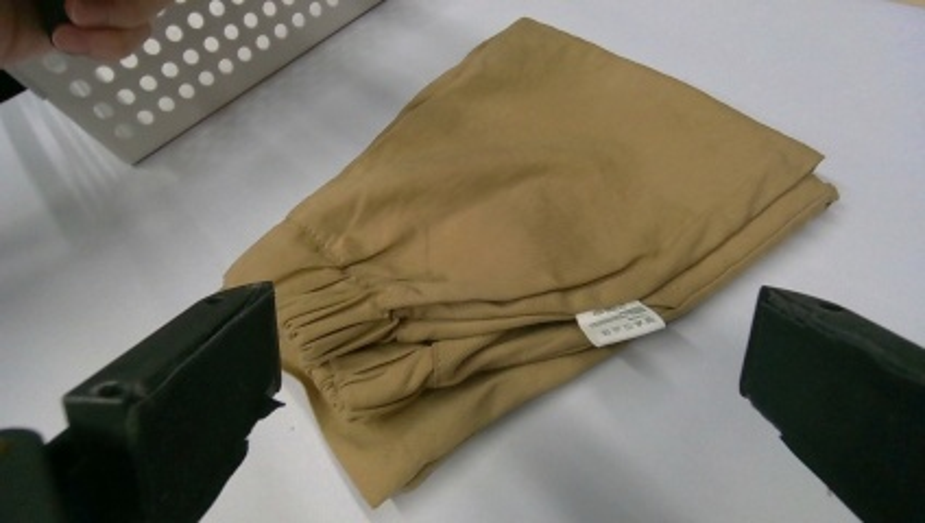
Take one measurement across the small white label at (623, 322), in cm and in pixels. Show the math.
Actual size ≈ 2.7 cm
Endpoints: (583, 331), (657, 315)
Size in the image = √((657 - 583)² + (331 - 315)²) = 76 px
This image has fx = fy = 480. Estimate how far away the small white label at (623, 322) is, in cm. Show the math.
Depth = focal length · actual size / size in the image = 480 · 2.7 / 76 = 17.1 cm
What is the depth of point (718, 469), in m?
0.153
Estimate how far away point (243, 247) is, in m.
0.249
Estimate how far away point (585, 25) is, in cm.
30.0
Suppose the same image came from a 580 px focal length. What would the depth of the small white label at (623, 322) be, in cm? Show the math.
Depth = focal length · actual size / size in the image = 580 · 2.7 / 76 = 20.6 cm
